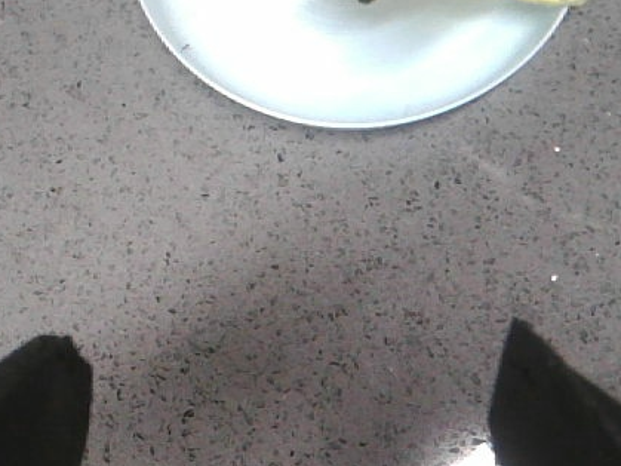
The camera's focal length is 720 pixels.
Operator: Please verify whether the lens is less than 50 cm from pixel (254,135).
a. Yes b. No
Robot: a
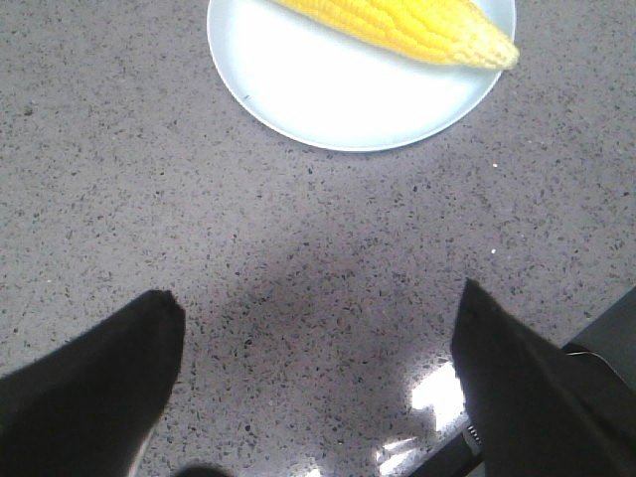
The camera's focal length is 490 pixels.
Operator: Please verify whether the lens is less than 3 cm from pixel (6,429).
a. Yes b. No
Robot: b
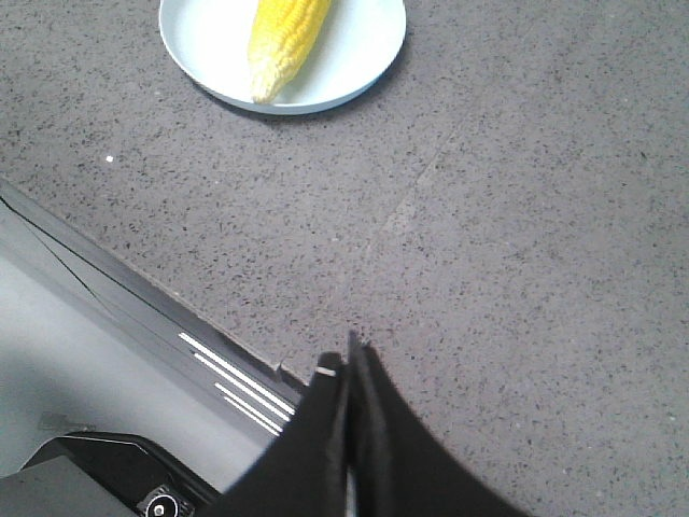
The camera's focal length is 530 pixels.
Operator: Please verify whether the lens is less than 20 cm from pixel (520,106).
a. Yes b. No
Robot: b
